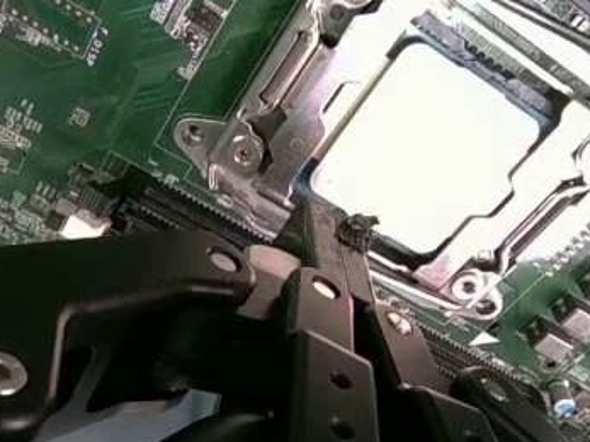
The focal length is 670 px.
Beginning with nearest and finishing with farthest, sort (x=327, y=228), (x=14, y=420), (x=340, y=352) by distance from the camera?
(x=14, y=420), (x=340, y=352), (x=327, y=228)

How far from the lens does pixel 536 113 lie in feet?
0.51

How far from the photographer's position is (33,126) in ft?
0.55

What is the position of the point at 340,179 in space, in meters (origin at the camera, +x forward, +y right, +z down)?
(0.163, 0.011, -0.010)

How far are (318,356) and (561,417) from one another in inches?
5.91

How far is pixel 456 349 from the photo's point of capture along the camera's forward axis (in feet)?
0.65

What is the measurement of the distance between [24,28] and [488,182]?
0.11 m

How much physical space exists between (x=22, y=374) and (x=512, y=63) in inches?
4.94

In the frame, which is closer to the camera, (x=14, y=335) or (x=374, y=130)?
(x=14, y=335)

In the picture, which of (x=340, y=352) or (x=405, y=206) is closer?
(x=340, y=352)

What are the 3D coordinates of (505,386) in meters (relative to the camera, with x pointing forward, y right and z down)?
(0.121, 0.038, 0.030)

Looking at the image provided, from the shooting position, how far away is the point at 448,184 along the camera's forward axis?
164mm

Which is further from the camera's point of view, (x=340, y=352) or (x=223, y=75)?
(x=223, y=75)

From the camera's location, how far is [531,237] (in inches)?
6.86

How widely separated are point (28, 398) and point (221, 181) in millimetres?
106

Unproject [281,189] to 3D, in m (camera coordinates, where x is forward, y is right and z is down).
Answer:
(0.166, -0.003, -0.007)

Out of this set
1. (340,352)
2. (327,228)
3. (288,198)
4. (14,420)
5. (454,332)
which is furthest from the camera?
(454,332)

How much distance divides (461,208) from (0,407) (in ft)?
0.41

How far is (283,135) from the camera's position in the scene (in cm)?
15.9

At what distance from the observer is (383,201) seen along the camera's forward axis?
0.17 metres

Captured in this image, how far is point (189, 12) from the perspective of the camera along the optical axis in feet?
0.50

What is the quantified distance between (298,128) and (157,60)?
36 mm

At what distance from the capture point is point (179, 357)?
10.4 cm
